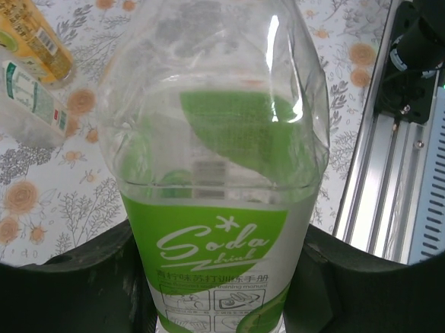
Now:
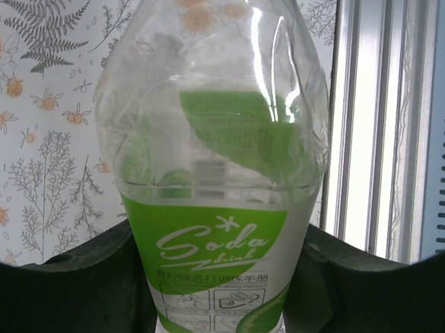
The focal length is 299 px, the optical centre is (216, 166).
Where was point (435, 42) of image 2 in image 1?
[417, 200]
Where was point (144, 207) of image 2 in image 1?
on the gripper
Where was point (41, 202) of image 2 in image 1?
[78, 233]
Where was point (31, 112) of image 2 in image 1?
[99, 158]
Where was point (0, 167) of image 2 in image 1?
[55, 194]
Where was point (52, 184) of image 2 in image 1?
[94, 221]
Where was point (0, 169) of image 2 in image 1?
[54, 195]
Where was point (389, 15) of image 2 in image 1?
[387, 171]
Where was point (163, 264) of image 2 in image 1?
on the gripper
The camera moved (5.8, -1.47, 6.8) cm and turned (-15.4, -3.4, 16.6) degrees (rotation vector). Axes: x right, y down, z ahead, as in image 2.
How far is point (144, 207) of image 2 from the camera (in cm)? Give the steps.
Same point in image 1: it moves with the camera, so can't triangulate
Estimated depth ≈ 7.2 cm
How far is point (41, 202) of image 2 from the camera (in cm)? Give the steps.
Same point in image 1: (78, 233)
Lens distortion: small
Corrected for the turn = (78, 233) rotated by (15.4, 3.4, -16.6) degrees = (116, 184)
Disparity in x = 116 - 41 = 75 px
Pixels from centre = 116 - 216 = -100 px
Depth = (focal length * move right - pixels from centre * move ahead) / disparity = (299 * 5.8 - (-100) * 6.8) / 75 = (1734.2 - (-680)) / 75 = 2414.2 / 75 = 32.2 cm
